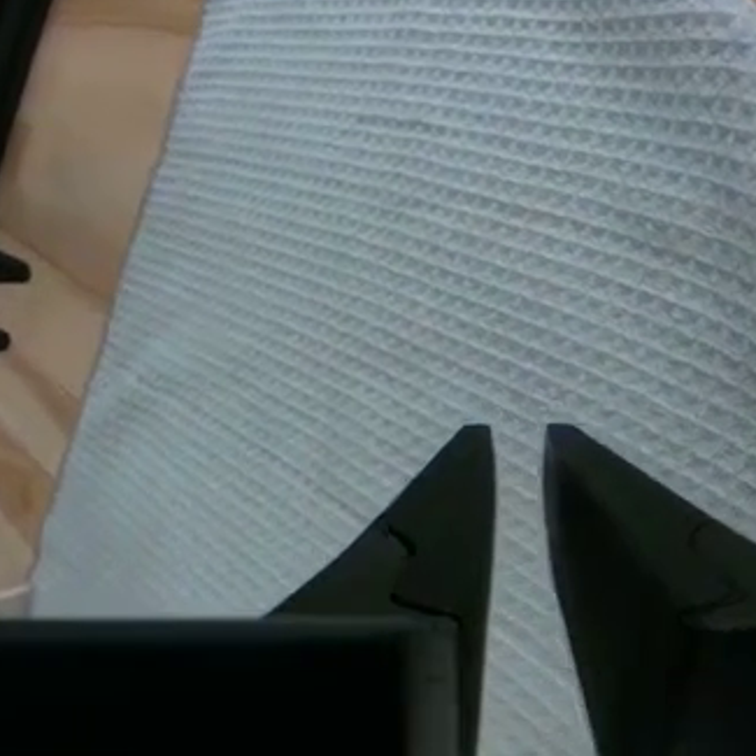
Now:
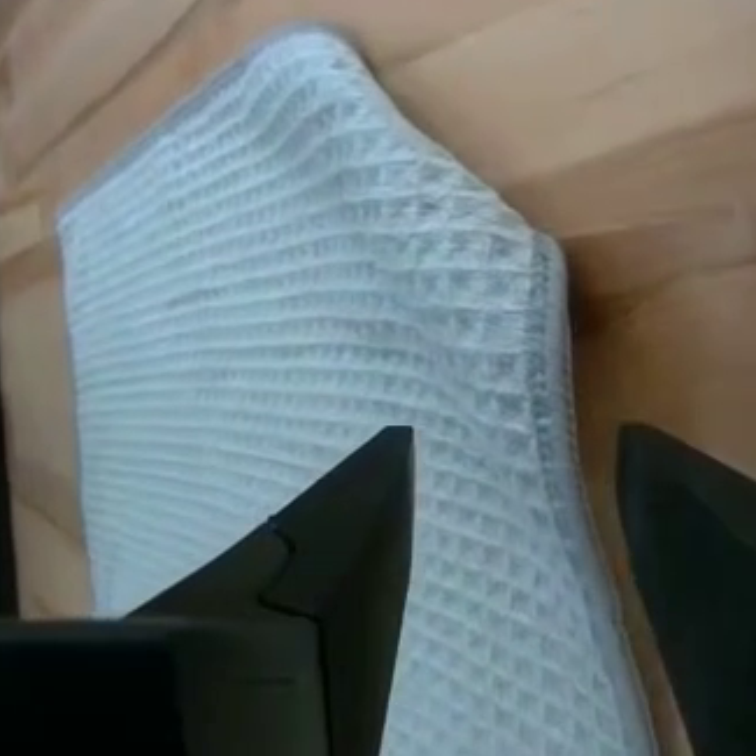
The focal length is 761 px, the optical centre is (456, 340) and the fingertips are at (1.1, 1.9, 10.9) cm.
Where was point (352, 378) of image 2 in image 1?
[601, 258]
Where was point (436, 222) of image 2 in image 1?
out of view
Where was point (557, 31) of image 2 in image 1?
out of view
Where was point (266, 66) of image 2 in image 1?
out of view
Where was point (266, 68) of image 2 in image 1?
out of view
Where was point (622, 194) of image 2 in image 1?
out of view
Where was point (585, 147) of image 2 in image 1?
out of view
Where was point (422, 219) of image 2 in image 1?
out of view
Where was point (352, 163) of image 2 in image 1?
[748, 98]
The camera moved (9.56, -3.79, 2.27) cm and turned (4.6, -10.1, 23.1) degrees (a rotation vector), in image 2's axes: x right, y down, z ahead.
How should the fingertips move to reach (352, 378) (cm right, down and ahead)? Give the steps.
Match in image 1: (601, 258)
Lens distortion: small
Without the rotation = (601, 258) rotated by (-4.6, 10.1, -23.1) degrees = (707, 236)
Parallax in x = 707 - 352 = 355 px
Pixels from centre = 707 - 456 = 251 px
Depth = (focal length × move right - pixels from centre × move ahead) / parallax = (761 × 9.56 - 251 × 2.27) / 355 = (7275.16 - 569.77) / 355 = 6705.39 / 355 = 18.9 cm
Right of the camera = (x - centre x) × depth / focal length = (352 - 456) × 18.9 / 761 = -2.6 cm
Down from the camera = (y - centre y) × depth / focal length = (378 - 340) × 18.9 / 761 = 0.9 cm
Offset = (right, down, depth) - fingertips = (-2.6, 0.9, 18.9) - (1.1, 1.9, 10.9) = (-3.7, -1.0, 8.0) cm
Between the fingers? no
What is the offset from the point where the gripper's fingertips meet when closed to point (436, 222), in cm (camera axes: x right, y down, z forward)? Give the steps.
Match in image 1: out of view, so can't triangulate
Depth ≈ 14.1 cm
Right of the camera = (x - centre x) × depth / focal length = (436 - 456) × 14.1 / 761 = -0.4 cm
Down from the camera = (y - centre y) × depth / focal length = (222 - 340) × 14.1 / 761 = -2.2 cm
Offset = (right, down, depth) - fingertips = (-0.4, -2.2, 14.1) - (1.1, 1.9, 10.9) = (-1.5, -4.1, 3.2) cm
Between the fingers? no
